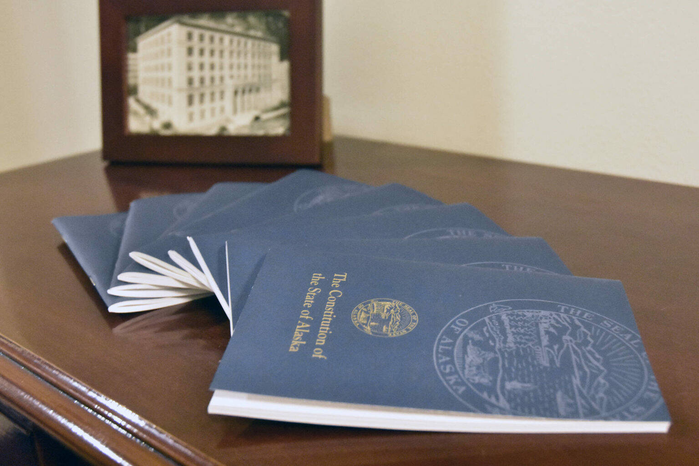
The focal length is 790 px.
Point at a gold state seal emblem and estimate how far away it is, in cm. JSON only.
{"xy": [384, 317], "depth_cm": 29.9}
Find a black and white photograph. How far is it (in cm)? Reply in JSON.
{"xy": [209, 74], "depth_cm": 59.2}
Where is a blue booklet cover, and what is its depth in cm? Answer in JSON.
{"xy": [436, 348], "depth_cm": 28.5}
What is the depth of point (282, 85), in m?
0.584
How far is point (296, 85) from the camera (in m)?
0.580
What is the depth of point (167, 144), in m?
0.606
